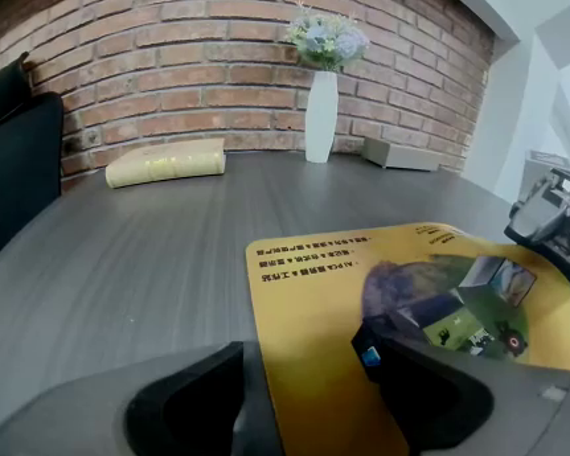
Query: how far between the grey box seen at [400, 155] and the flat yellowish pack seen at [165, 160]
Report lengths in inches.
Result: approximately 21.9 inches
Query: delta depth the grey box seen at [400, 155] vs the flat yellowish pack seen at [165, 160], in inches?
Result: approximately 5.7 inches
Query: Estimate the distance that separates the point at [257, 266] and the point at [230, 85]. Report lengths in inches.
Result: approximately 20.4 inches
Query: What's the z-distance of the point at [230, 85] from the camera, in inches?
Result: approximately 18.3 inches
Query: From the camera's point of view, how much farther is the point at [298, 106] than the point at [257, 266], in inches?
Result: approximately 14.2 inches
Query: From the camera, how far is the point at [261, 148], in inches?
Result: approximately 22.4 inches
